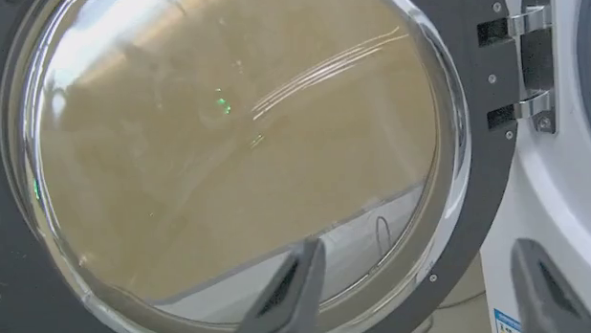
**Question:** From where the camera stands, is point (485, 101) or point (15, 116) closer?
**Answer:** Point (15, 116), I think.

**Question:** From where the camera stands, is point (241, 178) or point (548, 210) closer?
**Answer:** Point (241, 178), I think.

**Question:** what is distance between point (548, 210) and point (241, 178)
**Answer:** Somewhere around 30.6 centimeters.

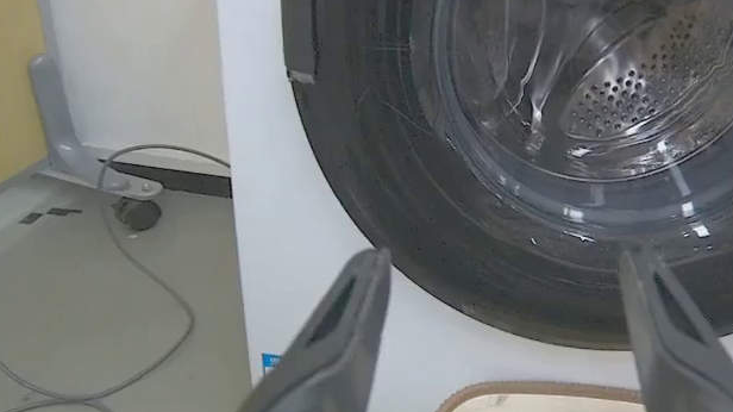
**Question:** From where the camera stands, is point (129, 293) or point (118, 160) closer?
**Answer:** Point (129, 293), I think.

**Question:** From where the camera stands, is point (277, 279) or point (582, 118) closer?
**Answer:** Point (582, 118), I think.

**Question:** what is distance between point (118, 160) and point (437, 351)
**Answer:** Somewhere around 85.5 centimeters.

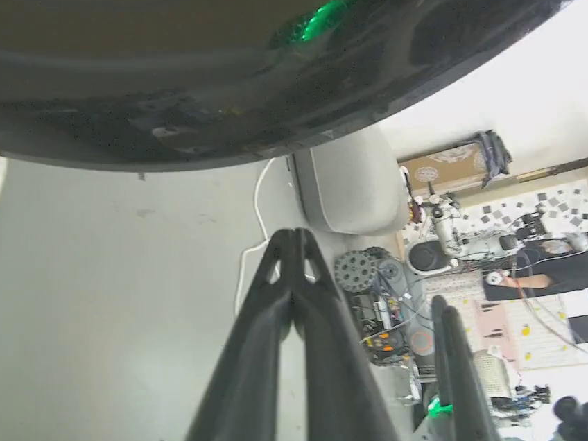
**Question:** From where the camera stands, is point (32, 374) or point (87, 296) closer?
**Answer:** Point (32, 374), I think.

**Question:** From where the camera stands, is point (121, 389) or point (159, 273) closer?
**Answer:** Point (121, 389), I think.

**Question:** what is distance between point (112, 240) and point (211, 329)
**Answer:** Somewhere around 31.4 centimeters.

